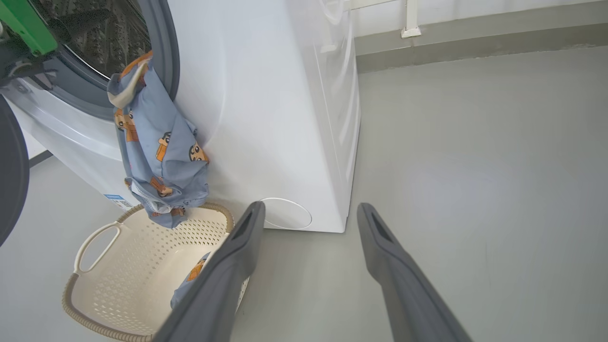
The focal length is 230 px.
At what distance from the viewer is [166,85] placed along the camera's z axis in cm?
30.6

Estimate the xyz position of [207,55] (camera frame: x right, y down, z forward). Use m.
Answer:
(-0.109, -0.127, 0.262)

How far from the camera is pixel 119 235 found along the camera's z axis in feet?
1.561

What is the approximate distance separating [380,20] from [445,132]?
622 mm

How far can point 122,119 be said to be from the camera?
0.352m

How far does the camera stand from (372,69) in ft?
3.018

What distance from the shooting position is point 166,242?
55.6cm

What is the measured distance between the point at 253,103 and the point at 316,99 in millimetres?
74

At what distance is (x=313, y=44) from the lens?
0.831 feet

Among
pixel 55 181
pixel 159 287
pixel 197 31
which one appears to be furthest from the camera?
pixel 55 181

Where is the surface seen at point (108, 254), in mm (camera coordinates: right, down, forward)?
(-393, 177, 455)

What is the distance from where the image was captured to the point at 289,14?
0.658ft

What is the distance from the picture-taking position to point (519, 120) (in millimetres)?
554

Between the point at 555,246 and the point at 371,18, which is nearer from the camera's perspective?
the point at 555,246

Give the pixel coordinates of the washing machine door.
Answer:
[9, 166]

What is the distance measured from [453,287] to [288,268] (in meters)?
0.283

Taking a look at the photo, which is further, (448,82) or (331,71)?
(448,82)

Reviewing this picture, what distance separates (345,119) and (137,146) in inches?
13.88
